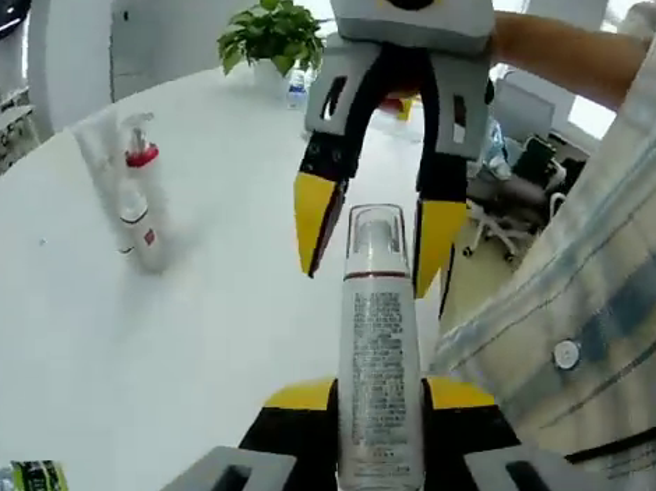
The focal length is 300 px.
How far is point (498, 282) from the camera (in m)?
1.510
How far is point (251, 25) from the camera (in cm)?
66.7
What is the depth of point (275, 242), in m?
0.364
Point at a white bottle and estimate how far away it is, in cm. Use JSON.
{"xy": [380, 378], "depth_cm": 9.0}
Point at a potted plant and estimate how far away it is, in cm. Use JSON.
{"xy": [278, 29], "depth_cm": 67.4}
